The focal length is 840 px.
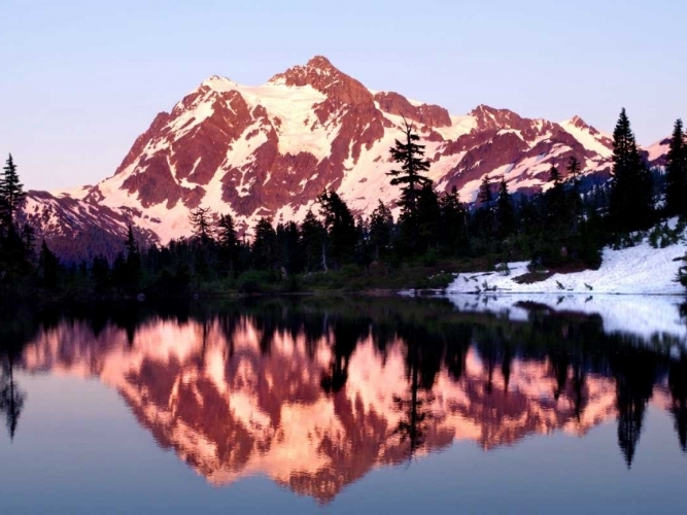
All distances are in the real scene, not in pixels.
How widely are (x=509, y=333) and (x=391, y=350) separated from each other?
7086 mm

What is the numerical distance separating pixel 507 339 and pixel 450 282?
45.4 metres

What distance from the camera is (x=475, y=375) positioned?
2507 centimetres

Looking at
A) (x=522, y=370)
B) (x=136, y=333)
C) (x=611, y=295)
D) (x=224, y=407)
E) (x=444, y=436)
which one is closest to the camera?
(x=444, y=436)

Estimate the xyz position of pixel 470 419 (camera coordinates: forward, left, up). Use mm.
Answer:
(19067, -2871, -3677)

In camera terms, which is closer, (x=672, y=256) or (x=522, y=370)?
(x=522, y=370)

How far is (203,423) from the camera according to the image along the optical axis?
19.4 m

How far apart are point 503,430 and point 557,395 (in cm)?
410

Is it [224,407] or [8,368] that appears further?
[8,368]

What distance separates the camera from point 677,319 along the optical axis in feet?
134

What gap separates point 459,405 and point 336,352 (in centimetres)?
1181

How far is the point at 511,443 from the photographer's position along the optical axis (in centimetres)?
1688

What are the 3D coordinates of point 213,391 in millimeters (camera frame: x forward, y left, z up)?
(23601, 3648, -3779)

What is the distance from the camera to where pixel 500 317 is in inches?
1771

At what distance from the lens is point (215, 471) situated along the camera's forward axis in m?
15.4

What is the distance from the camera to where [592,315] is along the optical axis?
44684 mm

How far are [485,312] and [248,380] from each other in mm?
26440

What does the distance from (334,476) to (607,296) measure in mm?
52972

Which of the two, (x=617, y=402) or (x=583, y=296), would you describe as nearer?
(x=617, y=402)

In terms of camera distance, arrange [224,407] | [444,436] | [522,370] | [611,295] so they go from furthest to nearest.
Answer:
[611,295] → [522,370] → [224,407] → [444,436]

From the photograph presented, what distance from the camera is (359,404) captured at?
21.3 meters

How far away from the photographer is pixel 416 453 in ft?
53.4

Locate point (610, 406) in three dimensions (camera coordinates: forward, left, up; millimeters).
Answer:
(20075, -6357, -3548)
